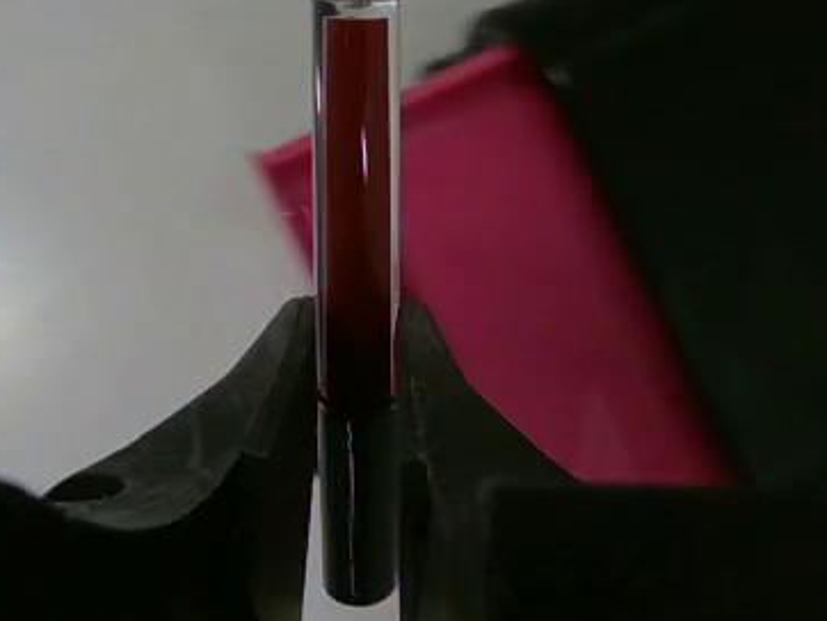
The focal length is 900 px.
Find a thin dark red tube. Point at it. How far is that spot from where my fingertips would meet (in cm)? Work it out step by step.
Where the fingertips would meet: at (357, 321), depth ~ 14.9 cm
Thin dark red tube: at (355, 190), depth ~ 13.0 cm
Forward = object depth - fingertip depth = 13.0 - 14.9 = -1.9 cm
Right of the fingertips ~ 0.0 cm
Down from the fingertips ~ -2.1 cm
Distance = sqrt(forward**2 + right**2 + down**2) = sqrt((-1.9)**2 + 0.0**2 + (-2.1)**2) = 2.8 cm
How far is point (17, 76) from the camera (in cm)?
40.0
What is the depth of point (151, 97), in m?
0.414
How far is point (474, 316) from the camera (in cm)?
29.4
